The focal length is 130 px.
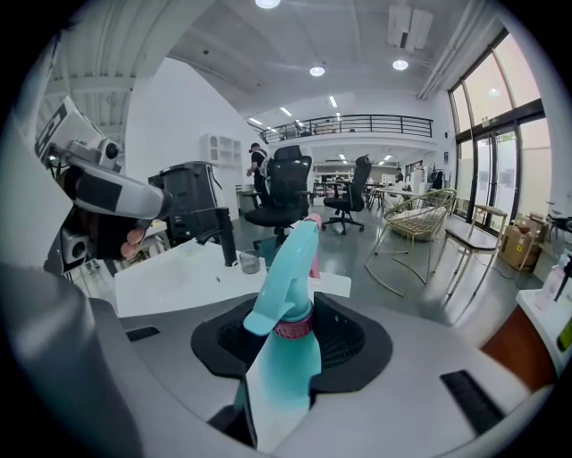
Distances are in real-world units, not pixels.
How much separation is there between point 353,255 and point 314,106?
6263 mm

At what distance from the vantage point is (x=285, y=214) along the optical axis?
1183 millimetres

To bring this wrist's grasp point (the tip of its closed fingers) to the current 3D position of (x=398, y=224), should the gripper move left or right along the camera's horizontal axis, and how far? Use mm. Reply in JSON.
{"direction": "right", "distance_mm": 778}

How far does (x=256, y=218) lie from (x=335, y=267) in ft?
2.612

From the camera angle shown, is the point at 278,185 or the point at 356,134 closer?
the point at 278,185

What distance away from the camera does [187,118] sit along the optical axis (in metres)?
1.704

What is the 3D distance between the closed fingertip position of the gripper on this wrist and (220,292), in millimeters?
253

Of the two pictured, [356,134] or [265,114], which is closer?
[356,134]

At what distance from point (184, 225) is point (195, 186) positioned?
46.7cm

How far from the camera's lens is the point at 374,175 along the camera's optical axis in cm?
586.5

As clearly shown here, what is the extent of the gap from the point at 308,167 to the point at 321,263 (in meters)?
0.909

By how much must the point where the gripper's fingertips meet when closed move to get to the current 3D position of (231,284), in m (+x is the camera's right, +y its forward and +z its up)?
(-0.139, 0.201, -0.088)

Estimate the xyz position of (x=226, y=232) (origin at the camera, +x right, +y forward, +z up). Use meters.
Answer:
(-0.173, 0.346, -0.012)

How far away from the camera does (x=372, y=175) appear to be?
19.329 feet

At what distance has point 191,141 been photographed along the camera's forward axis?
6.332 ft

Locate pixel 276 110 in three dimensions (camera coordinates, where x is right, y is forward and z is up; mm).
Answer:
(-623, 4930, 5270)

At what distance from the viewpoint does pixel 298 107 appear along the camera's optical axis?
15.399 feet

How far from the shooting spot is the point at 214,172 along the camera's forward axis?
1.465 m

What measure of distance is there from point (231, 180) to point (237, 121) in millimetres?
1669

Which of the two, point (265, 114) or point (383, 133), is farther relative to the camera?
point (265, 114)

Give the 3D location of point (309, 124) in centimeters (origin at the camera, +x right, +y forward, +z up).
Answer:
(76.1, 457.3, 408.5)

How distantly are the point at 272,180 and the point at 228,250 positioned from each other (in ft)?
3.943

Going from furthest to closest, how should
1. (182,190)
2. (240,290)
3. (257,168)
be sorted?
(257,168), (182,190), (240,290)

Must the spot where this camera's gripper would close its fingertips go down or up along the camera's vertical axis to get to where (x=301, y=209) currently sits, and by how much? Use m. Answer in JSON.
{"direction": "up", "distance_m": 0.217}

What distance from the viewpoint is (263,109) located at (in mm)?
4806

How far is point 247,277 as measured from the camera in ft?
1.084

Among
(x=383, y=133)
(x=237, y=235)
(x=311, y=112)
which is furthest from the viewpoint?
(x=311, y=112)
